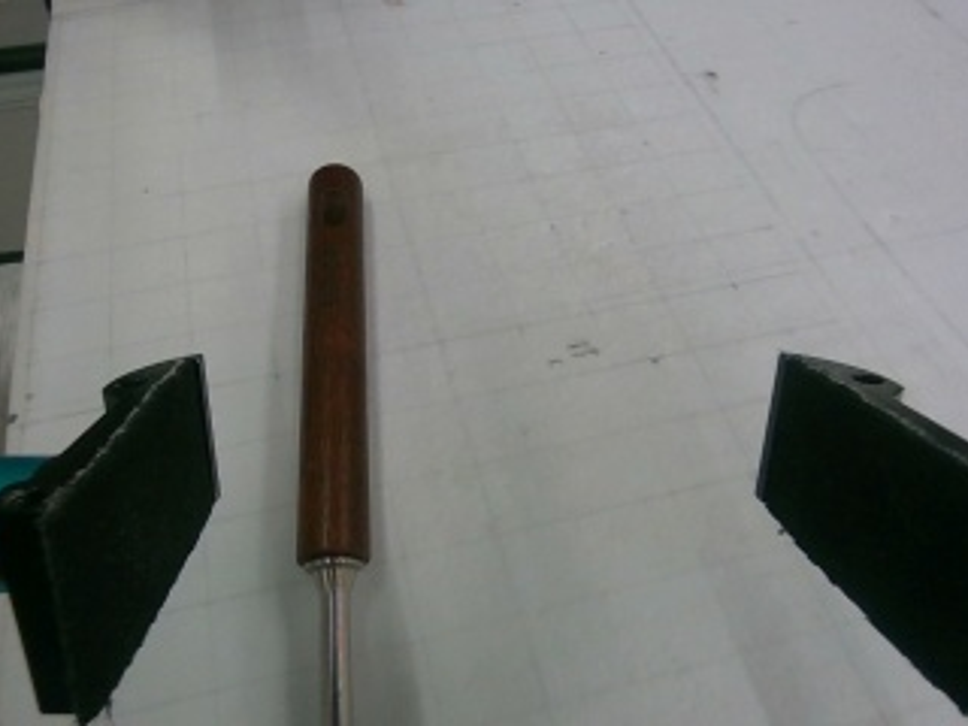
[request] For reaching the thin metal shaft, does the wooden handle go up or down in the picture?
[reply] Down
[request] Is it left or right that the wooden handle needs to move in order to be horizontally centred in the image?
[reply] Right
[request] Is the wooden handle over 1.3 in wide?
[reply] No
